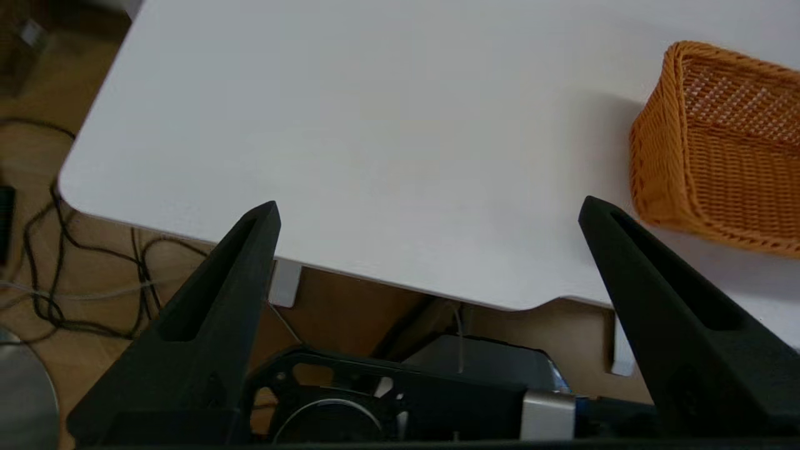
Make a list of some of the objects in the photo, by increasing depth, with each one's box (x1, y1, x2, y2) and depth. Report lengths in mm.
brown wicker basket: [630, 41, 800, 258], 465 mm
black cable: [44, 202, 135, 339], 949 mm

